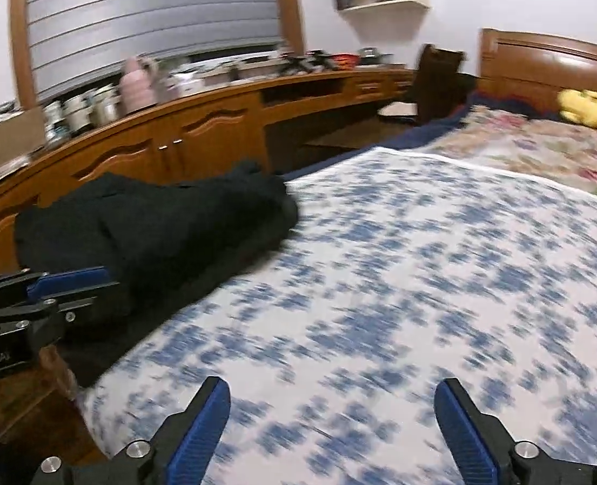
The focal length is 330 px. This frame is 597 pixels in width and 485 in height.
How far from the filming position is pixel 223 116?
1.082 m

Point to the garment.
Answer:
(157, 222)

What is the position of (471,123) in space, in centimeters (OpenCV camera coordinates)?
(58.8, -44.4, 102.5)

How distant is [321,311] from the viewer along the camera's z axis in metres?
0.254

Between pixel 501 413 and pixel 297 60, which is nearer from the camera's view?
pixel 501 413

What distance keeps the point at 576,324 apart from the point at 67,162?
107.3cm

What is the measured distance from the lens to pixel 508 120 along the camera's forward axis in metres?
1.096

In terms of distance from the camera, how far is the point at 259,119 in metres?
1.182

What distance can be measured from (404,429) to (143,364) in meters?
0.183

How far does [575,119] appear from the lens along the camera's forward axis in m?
0.999

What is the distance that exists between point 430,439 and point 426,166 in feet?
1.745

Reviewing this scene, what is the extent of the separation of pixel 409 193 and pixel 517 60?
151.0cm

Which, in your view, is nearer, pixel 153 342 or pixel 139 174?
pixel 153 342

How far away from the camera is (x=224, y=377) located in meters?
0.199

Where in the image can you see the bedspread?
(470, 295)

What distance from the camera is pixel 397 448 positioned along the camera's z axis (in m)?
0.142

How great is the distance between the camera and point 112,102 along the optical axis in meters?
1.067

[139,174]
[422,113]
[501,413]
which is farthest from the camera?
[422,113]

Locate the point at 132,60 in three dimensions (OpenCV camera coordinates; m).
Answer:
(-0.642, -0.720, 1.038)
